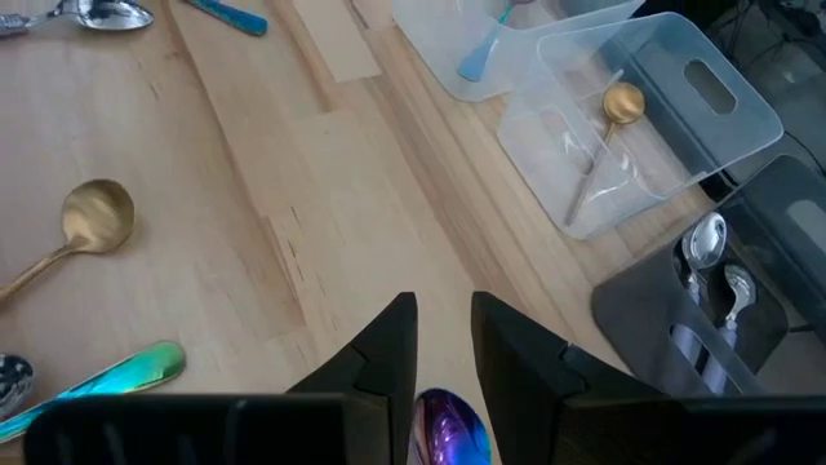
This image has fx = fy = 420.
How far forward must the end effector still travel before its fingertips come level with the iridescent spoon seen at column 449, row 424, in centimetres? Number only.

6.7

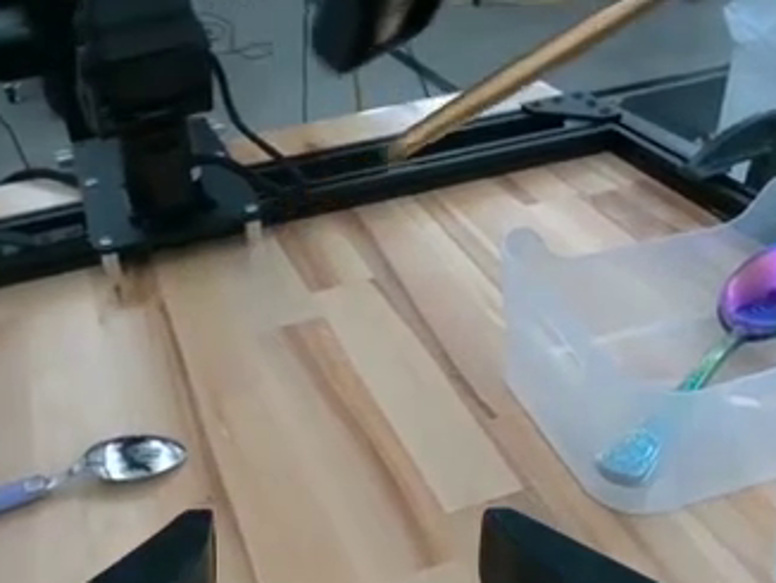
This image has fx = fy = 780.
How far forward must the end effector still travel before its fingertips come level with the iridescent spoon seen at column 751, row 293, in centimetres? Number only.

30.7

